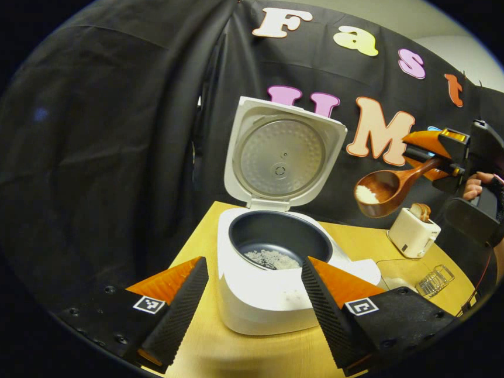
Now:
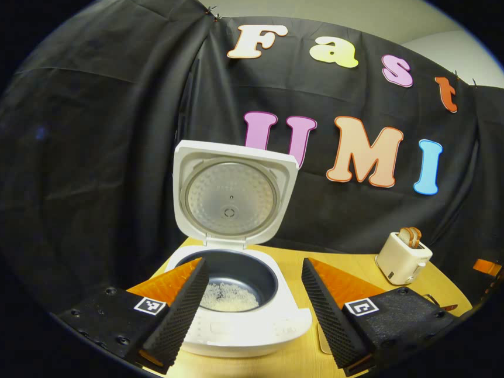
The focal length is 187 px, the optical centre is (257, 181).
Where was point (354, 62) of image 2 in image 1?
[374, 51]
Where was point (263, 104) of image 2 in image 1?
[289, 80]
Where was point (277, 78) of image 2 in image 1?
[303, 58]
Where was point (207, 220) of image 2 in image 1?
[256, 178]
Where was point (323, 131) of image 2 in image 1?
[344, 109]
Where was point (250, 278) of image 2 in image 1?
[292, 241]
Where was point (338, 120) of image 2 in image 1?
[359, 100]
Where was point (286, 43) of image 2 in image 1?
[312, 27]
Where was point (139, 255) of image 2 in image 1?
[155, 230]
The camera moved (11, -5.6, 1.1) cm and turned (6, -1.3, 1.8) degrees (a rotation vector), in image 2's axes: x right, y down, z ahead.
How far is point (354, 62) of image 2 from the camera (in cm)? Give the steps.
Same point in image 1: (374, 51)
Lens distortion: too large to triangulate
Estimated depth ≈ 56.3 cm
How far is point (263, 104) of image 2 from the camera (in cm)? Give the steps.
Same point in image 1: (289, 80)
Lens distortion: too large to triangulate
Estimated depth ≈ 70.0 cm
